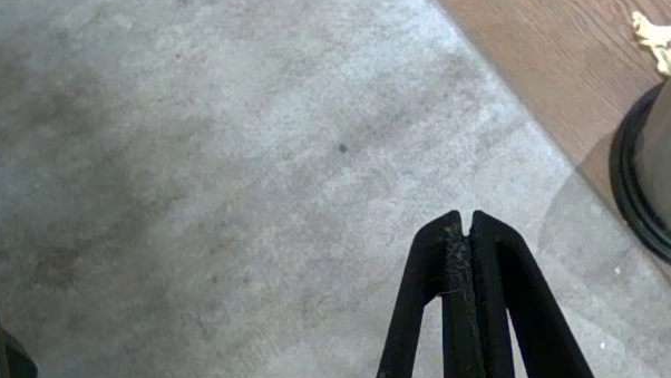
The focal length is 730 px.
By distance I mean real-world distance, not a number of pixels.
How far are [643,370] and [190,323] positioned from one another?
45.0 centimetres

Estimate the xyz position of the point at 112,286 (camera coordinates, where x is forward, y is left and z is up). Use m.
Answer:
(0.757, 0.225, -0.101)

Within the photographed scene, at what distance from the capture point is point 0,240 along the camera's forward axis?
0.790m

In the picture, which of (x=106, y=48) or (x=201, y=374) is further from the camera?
(x=106, y=48)

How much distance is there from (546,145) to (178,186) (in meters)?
0.394

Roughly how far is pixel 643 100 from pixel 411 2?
11.19 inches

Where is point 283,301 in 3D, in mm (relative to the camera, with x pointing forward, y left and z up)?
(732, 51, -115)

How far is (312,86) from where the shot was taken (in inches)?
32.65

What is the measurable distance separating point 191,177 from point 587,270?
426 millimetres

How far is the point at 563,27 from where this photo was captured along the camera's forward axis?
2.717 ft

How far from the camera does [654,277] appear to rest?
70.1 cm

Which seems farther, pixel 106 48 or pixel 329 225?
pixel 106 48

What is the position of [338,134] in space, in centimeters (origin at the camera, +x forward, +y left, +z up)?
(80.3, -0.5, 5.7)

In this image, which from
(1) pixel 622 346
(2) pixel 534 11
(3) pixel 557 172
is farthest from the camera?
(2) pixel 534 11

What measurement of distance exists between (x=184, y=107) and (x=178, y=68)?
2.00 inches

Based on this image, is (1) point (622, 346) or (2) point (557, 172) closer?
(1) point (622, 346)

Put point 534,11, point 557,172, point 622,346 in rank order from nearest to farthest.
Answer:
point 622,346 → point 557,172 → point 534,11

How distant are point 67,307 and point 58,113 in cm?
22.5

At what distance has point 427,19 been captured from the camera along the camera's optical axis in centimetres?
85.1

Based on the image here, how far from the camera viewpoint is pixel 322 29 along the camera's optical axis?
2.817ft

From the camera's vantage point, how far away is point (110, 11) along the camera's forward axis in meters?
0.895

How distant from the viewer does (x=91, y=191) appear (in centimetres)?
80.4

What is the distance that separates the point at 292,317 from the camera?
2.376 feet
